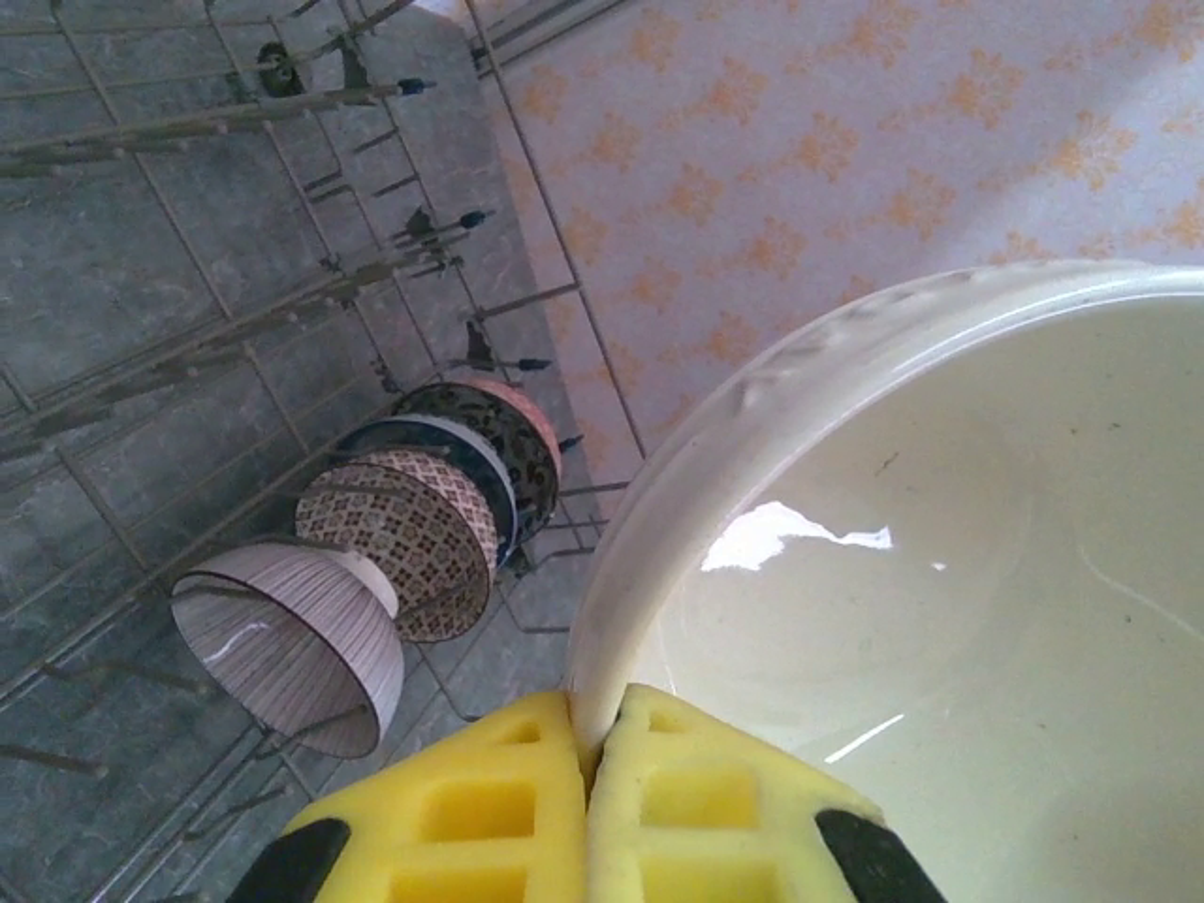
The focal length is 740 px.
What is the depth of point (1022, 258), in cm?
58.9
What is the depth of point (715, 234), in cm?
69.7
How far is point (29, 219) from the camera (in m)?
0.350
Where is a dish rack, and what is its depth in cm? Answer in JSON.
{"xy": [260, 224], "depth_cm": 46.2}
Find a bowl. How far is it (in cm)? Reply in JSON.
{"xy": [298, 666], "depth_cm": 36.2}
